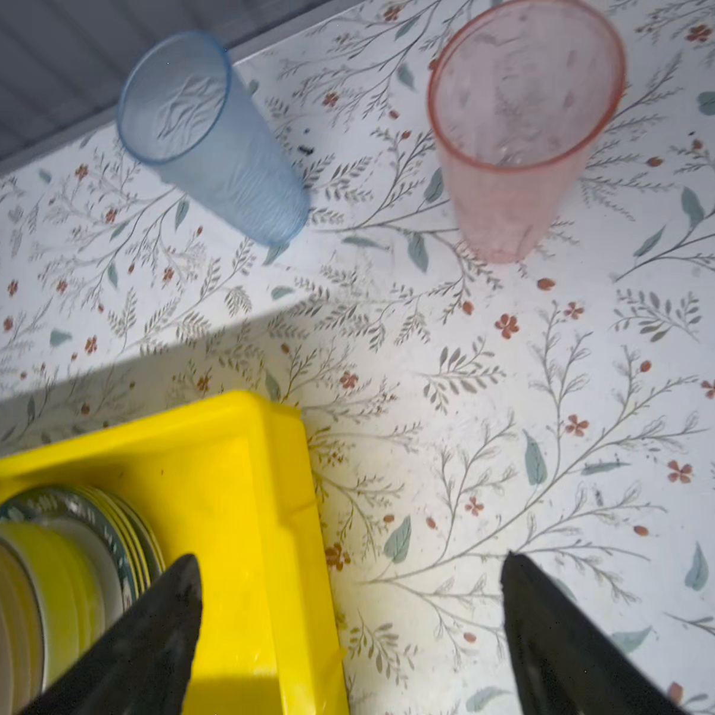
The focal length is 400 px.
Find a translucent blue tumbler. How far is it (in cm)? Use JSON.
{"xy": [210, 137], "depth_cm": 23.2}
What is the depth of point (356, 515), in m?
0.306
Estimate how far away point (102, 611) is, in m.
0.293
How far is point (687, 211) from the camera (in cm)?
27.6
